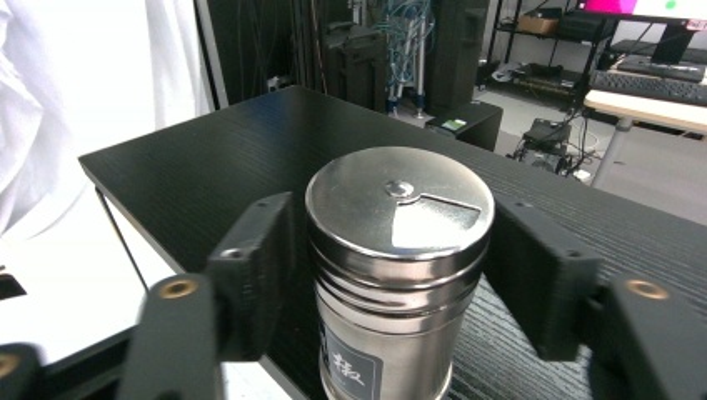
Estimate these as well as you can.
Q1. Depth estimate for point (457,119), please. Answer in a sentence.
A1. The depth at point (457,119) is 1.62 m.

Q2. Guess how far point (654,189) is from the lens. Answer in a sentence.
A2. The distance from the camera to point (654,189) comes out to 1.39 m.

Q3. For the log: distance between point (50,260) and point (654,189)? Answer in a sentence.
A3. Point (654,189) lies at a distance from point (50,260) of about 2.30 m.

